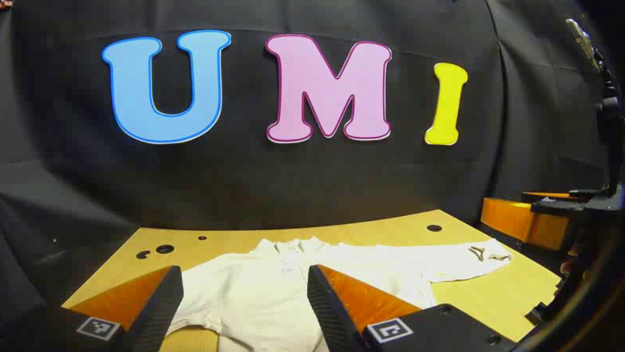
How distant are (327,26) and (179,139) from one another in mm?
511

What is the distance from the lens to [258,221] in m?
0.744

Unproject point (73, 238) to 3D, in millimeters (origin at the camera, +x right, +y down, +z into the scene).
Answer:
(-723, 252, 507)

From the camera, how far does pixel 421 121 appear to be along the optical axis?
0.719 m

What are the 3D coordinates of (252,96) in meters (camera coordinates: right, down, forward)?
(-0.141, -0.221, 0.581)

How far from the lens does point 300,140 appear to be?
2.138 ft

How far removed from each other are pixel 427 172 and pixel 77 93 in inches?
43.64

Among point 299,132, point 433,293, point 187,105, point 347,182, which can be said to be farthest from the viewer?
point 347,182

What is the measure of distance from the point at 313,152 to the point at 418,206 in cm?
46.7

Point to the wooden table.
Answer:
(486, 305)

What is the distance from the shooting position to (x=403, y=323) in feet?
0.263

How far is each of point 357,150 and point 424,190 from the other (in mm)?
329

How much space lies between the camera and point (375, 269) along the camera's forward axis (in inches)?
22.44

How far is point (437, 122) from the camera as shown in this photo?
2.403 ft

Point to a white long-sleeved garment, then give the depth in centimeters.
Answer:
(257,317), 39.0 centimeters

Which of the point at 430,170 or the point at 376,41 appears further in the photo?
the point at 430,170

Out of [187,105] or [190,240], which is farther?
[190,240]

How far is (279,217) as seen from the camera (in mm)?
747

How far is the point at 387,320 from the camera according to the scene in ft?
0.277
